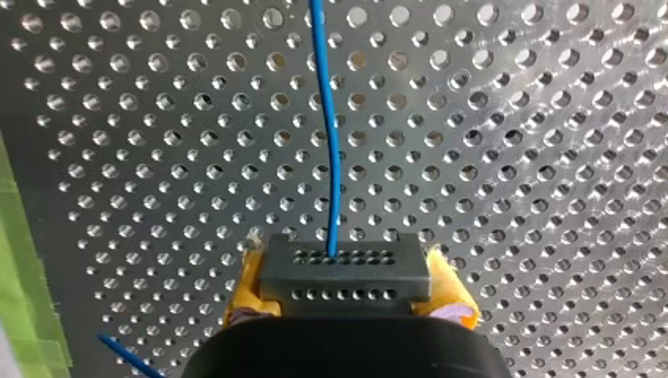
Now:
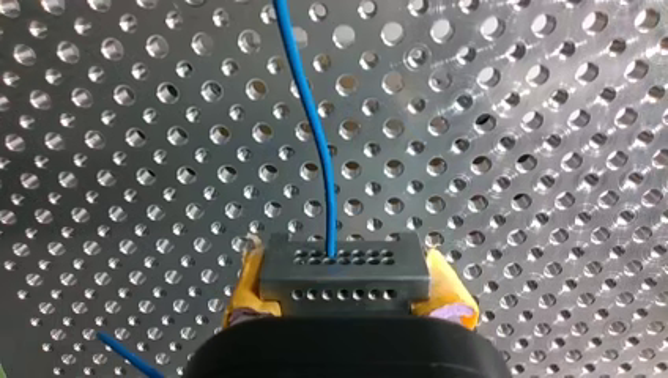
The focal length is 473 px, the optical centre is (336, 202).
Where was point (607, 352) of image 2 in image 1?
[605, 339]
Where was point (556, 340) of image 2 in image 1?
[561, 328]
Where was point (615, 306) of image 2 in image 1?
[614, 299]
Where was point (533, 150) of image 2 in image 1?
[552, 162]
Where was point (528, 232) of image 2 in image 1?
[543, 232]
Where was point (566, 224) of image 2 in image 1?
[576, 226]
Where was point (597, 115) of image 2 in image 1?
[609, 135]
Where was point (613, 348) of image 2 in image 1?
[610, 336]
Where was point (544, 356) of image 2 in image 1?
[549, 341]
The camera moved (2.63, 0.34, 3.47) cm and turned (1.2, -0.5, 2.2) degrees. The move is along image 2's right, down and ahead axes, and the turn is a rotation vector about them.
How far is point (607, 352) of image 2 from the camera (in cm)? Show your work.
Match in image 1: (605, 339)
Lens distortion: small
Without the rotation = (605, 339) rotated by (-1.2, 0.5, -2.2) degrees = (617, 340)
Shift in y = 340 - 352 = -12 px
Pixels from centre = 340 - 202 = 138 px
Depth = (focal length · move down - pixels from centre · move ahead) / shift = (473 · 0.34 - 138 · 3.47) / (-12) = (160.82 - 478.86) / (-12) = -318.04 / (-12) = 26.5 cm
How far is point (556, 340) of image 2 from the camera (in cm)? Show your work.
Match in image 1: (561, 328)
Lens distortion: small
Without the rotation = (561, 328) rotated by (-1.2, 0.5, -2.2) degrees = (572, 330)
Shift in x = 572 - 556 = 16 px
Pixels from centre = 572 - 336 = 236 px
Depth = (focal length · move right - pixels from centre · move ahead) / shift = (473 · 2.63 - 236 · 3.47) / 16 = (1243.99 - 818.92) / 16 = 425.07 / 16 = 26.6 cm
